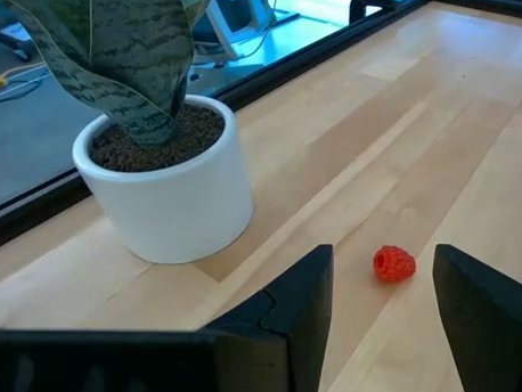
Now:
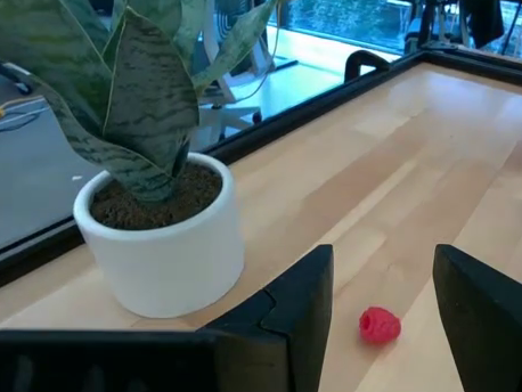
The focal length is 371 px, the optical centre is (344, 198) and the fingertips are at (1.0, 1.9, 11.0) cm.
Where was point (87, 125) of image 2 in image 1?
[73, 57]
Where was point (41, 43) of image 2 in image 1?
out of view
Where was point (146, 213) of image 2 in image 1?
[147, 156]
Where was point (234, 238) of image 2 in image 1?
[239, 183]
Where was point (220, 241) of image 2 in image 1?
[226, 183]
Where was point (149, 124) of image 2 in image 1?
[140, 53]
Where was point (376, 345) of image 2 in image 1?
[391, 283]
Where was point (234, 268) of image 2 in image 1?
[242, 214]
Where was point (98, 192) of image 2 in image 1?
[97, 137]
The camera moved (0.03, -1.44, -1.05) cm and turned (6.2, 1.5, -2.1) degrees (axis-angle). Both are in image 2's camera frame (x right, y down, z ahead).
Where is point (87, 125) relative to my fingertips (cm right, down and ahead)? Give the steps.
Same point in image 1: (73, 57)
Lens distortion: small
Without the rotation = (73, 57) rotated by (-6.2, -1.5, 2.1) degrees = (73, 89)
Shift in y = 89 − 125 = -36 px
Pixels from centre = 89 − 198 = -109 px
Depth = (focal length × move down − pixels from centre × move ahead) ÷ shift = (371 × (-1.44) − (-109) × (-1.05)) ÷ (-36) = (-534.24 − 114.45) ÷ (-36) = -648.69 ÷ (-36) = 18.0 cm
Right of the camera = (x − centre x) × depth ÷ focal length = (87 − 344) × 18.0 ÷ 371 = -12.5 cm
Down from the camera = (y − centre y) × depth ÷ focal length = (125 − 198) × 18.0 ÷ 371 = -3.5 cm
From the fingertips = (right, down, depth) − fingertips = (-12.5, -3.5, 18.0) − (1.0, 1.9, 11.0) = (-13.5, -5.4, 7.0) cm
Is that point where the fingertips would close? no
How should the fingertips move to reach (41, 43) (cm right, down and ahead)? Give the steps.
Same point in image 1: out of view, so can't triangulate
Depth by eye ≈ 14.4 cm
Right of the camera ≈ -11.9 cm
Down from the camera ≈ -6.1 cm
From the fingertips = (right, down, depth) − fingertips = (-11.9, -6.1, 14.4) − (1.0, 1.9, 11.0) = (-12.9, -8.0, 3.4) cm
Is that point where the fingertips would close? no
